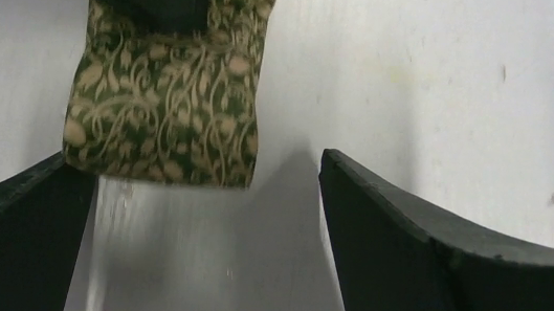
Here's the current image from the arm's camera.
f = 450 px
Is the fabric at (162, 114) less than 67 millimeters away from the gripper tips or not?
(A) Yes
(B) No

(A)

